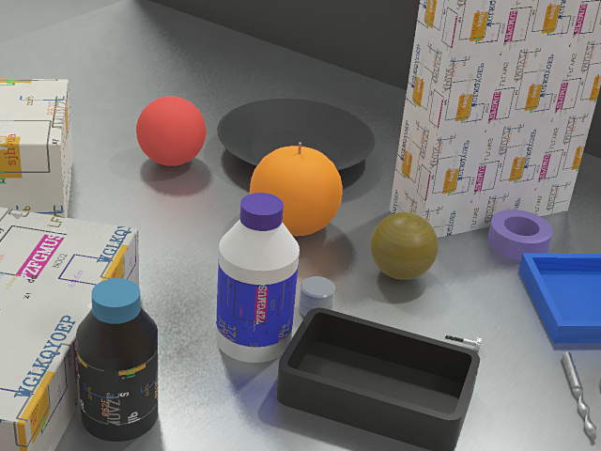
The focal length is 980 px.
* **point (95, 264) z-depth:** 71.6 cm
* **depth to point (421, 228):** 80.1 cm
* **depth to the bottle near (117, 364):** 61.6 cm
